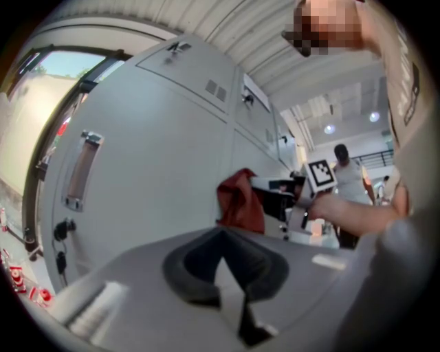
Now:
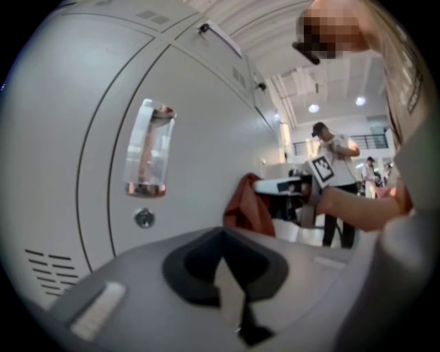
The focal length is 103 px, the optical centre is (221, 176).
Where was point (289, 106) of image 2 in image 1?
[306, 128]
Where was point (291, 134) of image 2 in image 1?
[307, 156]
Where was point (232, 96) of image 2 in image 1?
[267, 160]
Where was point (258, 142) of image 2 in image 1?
hidden
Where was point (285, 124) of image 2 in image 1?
[302, 146]
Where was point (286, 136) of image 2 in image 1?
[303, 159]
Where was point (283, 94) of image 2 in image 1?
[299, 117]
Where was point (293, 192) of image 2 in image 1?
moved
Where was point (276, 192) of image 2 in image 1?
moved
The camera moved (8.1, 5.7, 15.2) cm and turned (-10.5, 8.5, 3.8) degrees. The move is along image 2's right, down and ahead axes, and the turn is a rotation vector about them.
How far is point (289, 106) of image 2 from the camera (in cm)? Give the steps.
In image 1: (306, 128)
Lens distortion: too large to triangulate
Estimated depth ≈ 414.8 cm
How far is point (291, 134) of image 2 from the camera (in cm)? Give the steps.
In image 1: (307, 156)
Lens distortion: too large to triangulate
Estimated depth ≈ 563.5 cm
